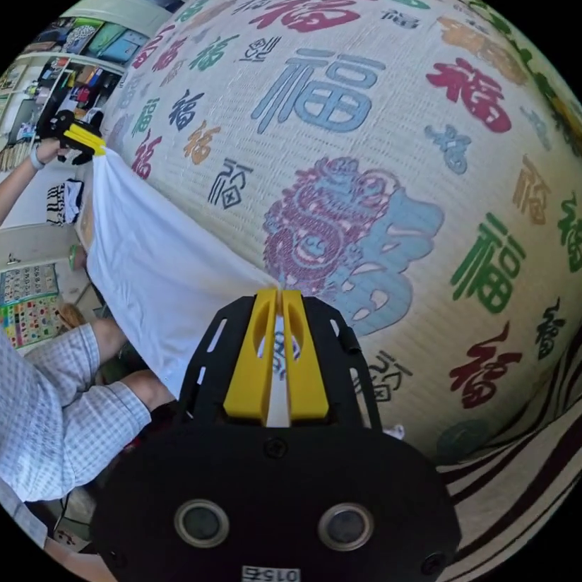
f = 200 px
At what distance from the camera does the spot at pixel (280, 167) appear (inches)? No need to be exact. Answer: Maybe 8 inches.
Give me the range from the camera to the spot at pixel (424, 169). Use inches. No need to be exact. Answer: That's 6 inches.
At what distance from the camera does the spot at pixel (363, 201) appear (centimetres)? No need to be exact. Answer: The spot at pixel (363, 201) sits about 18 centimetres away.
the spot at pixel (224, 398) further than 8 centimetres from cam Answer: No
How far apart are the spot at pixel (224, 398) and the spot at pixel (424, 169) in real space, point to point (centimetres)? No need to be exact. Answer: Around 24 centimetres.
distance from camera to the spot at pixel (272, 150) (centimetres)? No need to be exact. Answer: Maybe 19 centimetres.
